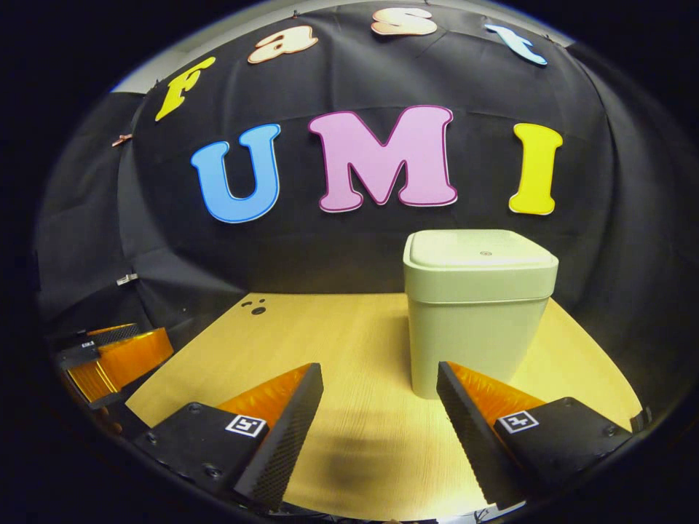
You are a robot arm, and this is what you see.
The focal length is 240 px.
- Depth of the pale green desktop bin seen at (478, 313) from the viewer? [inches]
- Somewhere near 9.3 inches.
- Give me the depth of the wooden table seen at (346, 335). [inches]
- I'd say 22.7 inches.
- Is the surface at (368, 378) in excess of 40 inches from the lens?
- No
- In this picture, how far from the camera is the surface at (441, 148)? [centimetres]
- I'd say 46.4 centimetres.
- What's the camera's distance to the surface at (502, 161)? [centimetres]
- 44.0 centimetres from the camera.
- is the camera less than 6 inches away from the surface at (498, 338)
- No
